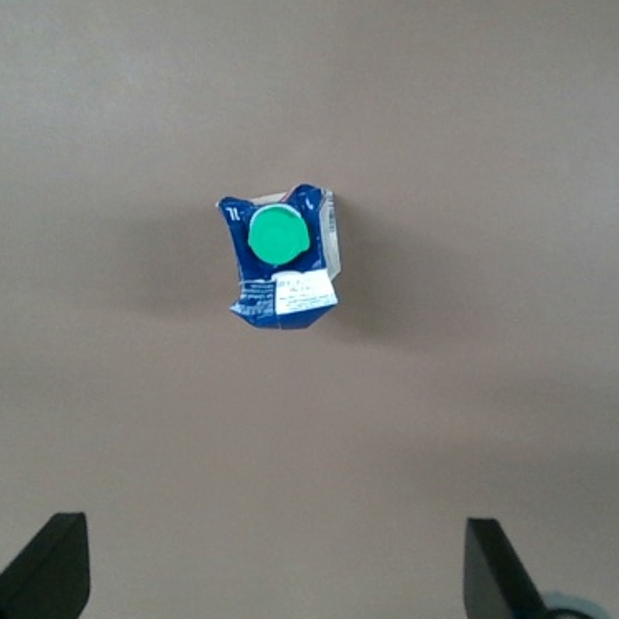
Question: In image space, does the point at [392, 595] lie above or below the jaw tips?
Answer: Below

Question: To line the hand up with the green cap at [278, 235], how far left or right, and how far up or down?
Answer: Left 13 mm / up 73 mm

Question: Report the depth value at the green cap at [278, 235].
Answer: 351 mm

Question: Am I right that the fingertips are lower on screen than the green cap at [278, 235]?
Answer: Yes

